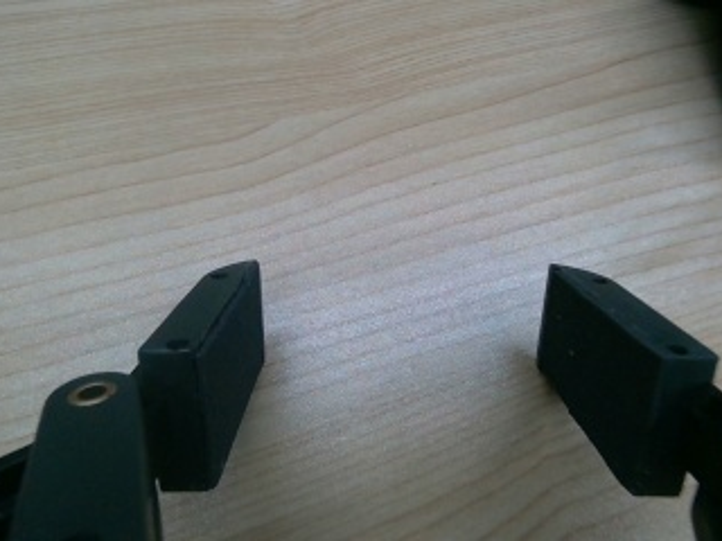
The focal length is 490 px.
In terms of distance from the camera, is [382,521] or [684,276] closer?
[382,521]

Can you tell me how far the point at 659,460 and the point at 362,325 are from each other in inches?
2.51

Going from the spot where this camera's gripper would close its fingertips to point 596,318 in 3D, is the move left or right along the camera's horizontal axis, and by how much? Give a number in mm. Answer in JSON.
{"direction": "right", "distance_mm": 28}

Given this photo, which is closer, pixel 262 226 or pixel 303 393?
pixel 303 393

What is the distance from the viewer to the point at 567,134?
0.145 meters

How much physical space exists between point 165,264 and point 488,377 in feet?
0.267

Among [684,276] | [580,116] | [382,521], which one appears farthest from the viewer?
[580,116]

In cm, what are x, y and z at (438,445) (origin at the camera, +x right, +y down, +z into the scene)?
(1.6, 3.6, 10.2)

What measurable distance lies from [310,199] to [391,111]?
0.134 ft

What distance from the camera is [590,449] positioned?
0.102 m

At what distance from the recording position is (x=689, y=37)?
6.66 inches

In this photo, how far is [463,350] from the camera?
0.112 metres

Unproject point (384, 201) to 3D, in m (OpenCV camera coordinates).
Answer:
(0.006, -0.018, 0.132)

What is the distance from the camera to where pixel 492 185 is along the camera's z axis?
0.135 meters

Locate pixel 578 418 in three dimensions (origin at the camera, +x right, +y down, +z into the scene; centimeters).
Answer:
(3.7, 2.5, 8.3)

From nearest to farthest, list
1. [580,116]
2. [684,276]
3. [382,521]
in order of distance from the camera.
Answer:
1. [382,521]
2. [684,276]
3. [580,116]

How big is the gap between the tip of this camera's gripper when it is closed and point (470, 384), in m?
0.024

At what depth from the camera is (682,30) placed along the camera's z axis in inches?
6.73

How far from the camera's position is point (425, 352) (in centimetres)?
11.1

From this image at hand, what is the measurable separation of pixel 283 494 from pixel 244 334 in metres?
0.037

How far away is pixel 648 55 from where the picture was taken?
0.164 m

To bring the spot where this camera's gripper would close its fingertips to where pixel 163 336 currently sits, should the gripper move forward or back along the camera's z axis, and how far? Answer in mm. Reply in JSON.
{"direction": "back", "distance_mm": 47}

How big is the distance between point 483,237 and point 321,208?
0.141 ft

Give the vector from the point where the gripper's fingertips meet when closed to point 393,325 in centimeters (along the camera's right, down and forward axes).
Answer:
(-0.1, 0.5, 0.1)

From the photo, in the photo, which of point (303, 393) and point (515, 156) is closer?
point (303, 393)

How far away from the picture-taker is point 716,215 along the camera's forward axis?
131 millimetres
